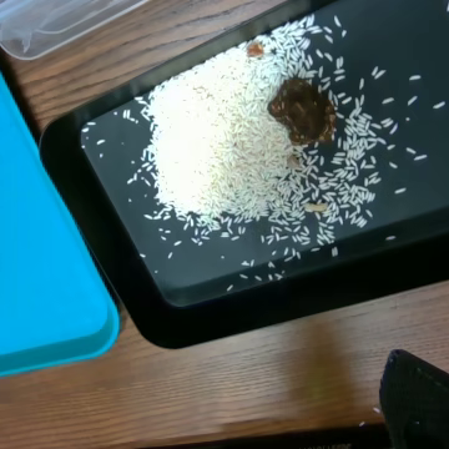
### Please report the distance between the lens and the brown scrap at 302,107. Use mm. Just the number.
238

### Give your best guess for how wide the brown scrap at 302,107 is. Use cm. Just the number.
2.8

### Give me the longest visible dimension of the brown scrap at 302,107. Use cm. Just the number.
4.5

